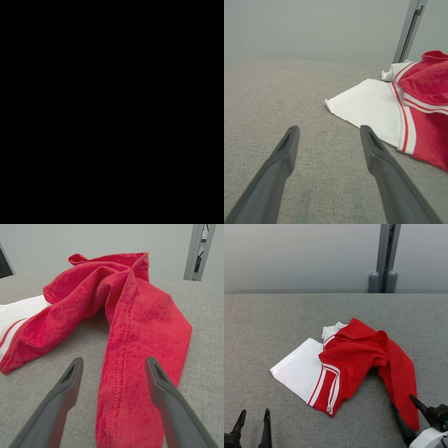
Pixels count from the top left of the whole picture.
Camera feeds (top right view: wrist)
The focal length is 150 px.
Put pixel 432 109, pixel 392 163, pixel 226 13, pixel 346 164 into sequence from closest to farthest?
pixel 392 163 < pixel 346 164 < pixel 432 109 < pixel 226 13

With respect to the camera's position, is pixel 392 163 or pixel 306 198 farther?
pixel 306 198

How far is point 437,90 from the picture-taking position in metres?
0.227

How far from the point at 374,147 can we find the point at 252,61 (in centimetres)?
42.8

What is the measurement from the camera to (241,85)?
283 millimetres

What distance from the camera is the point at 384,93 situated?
0.888ft

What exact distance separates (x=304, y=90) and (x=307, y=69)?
0.106m

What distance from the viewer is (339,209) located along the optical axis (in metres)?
0.136

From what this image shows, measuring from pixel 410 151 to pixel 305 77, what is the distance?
23.9cm

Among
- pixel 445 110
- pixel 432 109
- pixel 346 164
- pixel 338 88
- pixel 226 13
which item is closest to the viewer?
pixel 346 164

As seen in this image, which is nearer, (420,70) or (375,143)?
(375,143)

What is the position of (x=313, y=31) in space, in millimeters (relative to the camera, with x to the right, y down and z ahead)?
(-94, -333, 637)

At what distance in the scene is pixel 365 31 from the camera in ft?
2.108

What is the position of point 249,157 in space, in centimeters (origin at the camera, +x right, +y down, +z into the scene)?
(-9.6, 5.2, 16.5)

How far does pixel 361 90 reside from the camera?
0.902 ft

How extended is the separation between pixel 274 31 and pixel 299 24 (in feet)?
0.366

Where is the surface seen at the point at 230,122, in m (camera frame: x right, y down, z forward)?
(-0.145, 0.014, 0.203)

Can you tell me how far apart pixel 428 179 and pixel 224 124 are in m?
0.260

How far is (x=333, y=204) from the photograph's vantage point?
0.138 meters

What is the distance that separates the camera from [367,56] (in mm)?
705

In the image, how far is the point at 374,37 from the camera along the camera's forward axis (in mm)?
655

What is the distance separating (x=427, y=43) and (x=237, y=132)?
31.02 inches

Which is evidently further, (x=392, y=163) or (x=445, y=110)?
(x=445, y=110)
